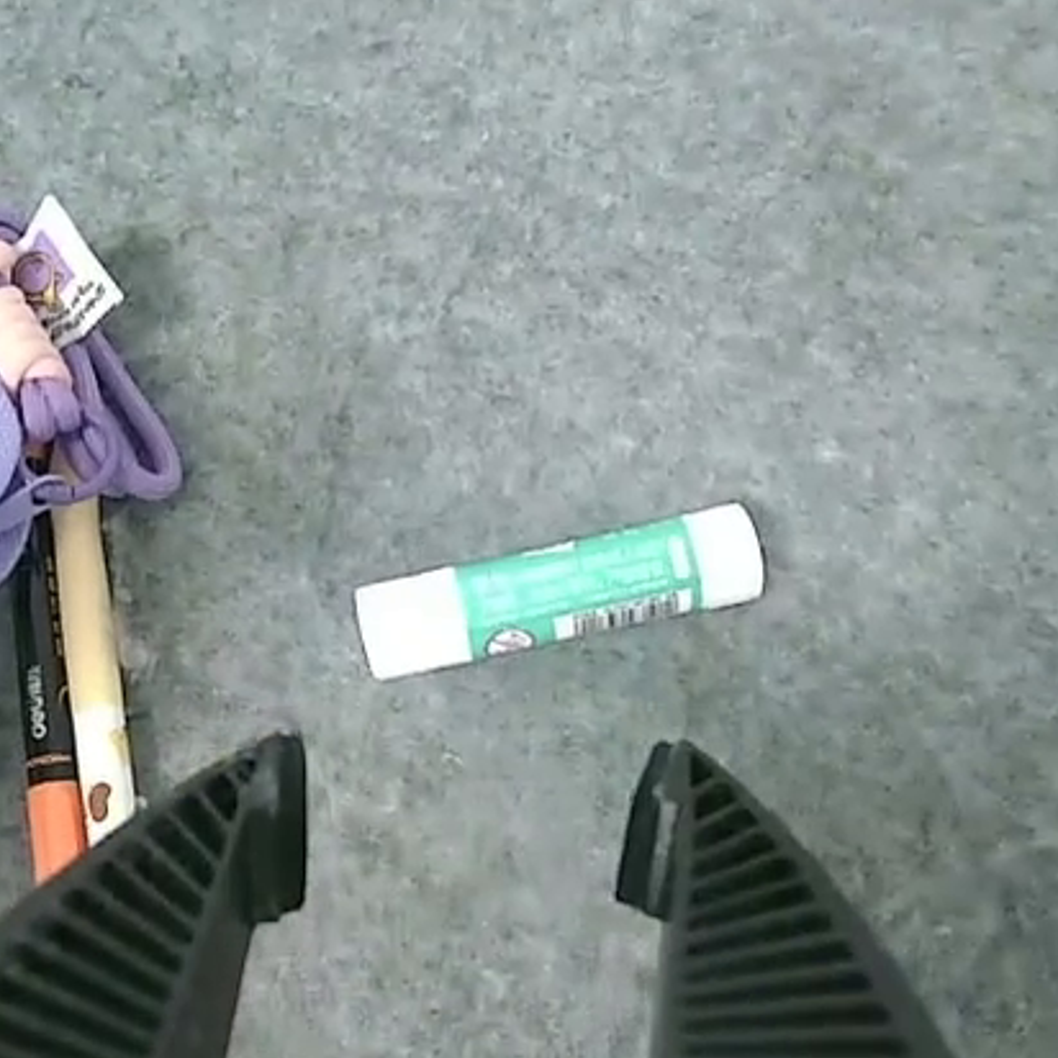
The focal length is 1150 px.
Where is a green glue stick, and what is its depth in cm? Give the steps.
Location: (561, 591)
Edges: (359, 637), (760, 548)
Size in pixels = sqrt((760 - 359)**2 + (637 - 548)**2) = 411 px
Actual size ~ 8.4 cm
Depth = focal length * actual size / size in pixels = 1150 * 8.4 / 411 = 23.5 cm
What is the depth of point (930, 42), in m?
0.291
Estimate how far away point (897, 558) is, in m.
0.250
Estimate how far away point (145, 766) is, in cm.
25.2
